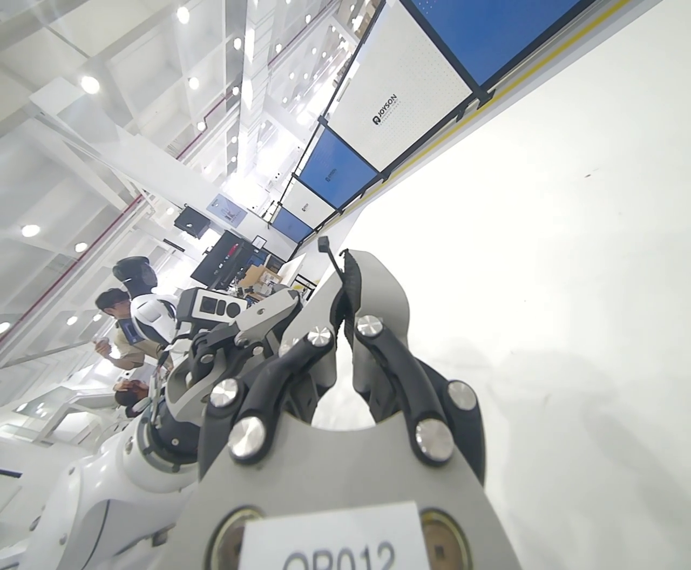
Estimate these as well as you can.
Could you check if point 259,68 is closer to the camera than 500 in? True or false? True
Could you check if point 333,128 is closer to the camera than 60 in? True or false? False
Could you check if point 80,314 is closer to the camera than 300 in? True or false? True
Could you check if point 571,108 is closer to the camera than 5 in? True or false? False
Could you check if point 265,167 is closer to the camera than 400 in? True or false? True
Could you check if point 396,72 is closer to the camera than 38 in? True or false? False
